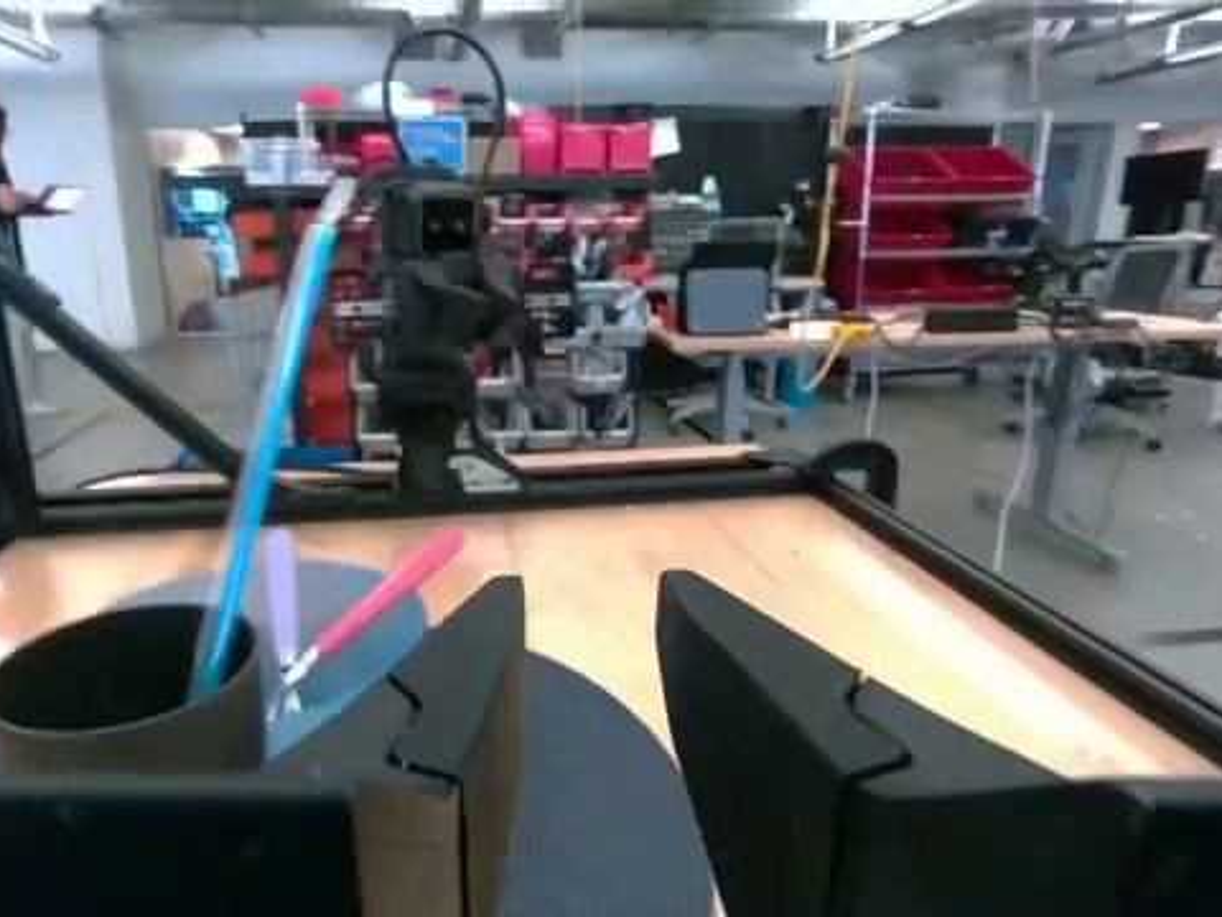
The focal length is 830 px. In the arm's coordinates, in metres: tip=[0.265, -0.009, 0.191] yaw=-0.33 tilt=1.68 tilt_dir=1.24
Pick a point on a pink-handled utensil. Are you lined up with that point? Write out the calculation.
Pink-handled utensil: pixel (378, 607)
Spot straight below the gripper: below the picture
Gap right in the picture: about -0.082 m
Gap up in the picture: about 0.291 m
Picture right, in the arm's axes = (cos(yaw), sin(yaw)) = (cos(-0.33), sin(-0.33)) = (0.946, -0.324)
Picture up, in the arm's axes = (-sin(yaw), cos(yaw)) = (0.324, 0.946)
Move = gap right * picture right + gap up * picture up = -0.082 * (0.946, -0.324) + 0.291 * (0.324, 0.946) = (0.017, 0.302) m
Goal = tip + move = (0.265, -0.009) + (0.017, 0.302) = (0.282, 0.293) m
Distance to move = sqrt(0.017^2 + 0.302^2) = 0.302 m
Lined up (within 0.02 m)? 0.302 >= 0.02, so no
